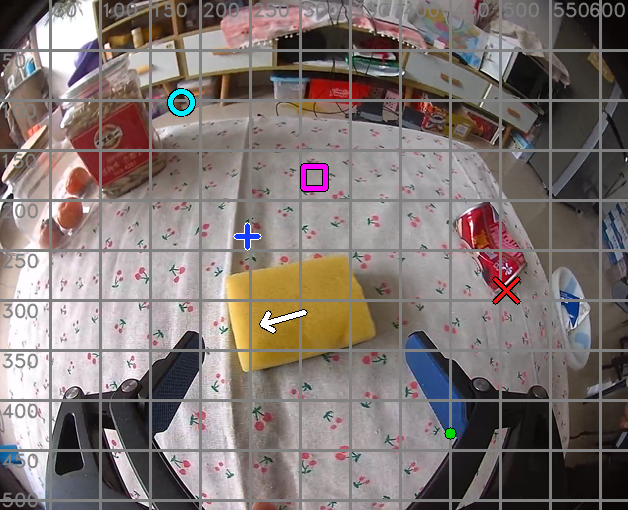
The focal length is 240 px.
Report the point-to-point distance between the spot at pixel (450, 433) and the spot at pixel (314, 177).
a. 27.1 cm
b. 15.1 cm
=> a. 27.1 cm
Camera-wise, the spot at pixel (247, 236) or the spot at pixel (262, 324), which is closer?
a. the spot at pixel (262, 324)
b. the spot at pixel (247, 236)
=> a. the spot at pixel (262, 324)
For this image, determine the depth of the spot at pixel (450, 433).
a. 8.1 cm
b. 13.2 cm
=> b. 13.2 cm
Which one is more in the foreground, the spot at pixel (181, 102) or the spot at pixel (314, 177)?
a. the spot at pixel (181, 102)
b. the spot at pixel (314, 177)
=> b. the spot at pixel (314, 177)
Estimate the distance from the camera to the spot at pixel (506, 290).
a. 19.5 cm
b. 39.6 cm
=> a. 19.5 cm
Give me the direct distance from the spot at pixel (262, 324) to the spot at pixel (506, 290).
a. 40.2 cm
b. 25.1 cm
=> b. 25.1 cm
